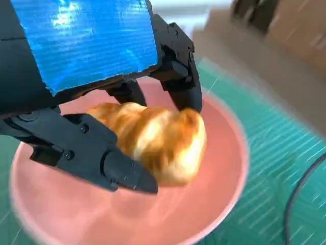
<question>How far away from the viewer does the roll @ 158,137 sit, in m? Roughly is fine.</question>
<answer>Somewhere near 0.13 m.</answer>
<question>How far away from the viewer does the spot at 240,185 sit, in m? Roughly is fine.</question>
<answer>Somewhere near 0.15 m.</answer>
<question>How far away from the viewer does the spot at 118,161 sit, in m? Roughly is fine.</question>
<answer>Somewhere near 0.09 m.</answer>
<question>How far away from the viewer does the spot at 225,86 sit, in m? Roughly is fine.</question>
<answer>Somewhere near 0.41 m.</answer>
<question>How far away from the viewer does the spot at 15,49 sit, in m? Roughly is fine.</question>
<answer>Somewhere near 0.05 m.</answer>
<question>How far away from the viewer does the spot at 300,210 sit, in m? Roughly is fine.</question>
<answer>Somewhere near 0.23 m.</answer>
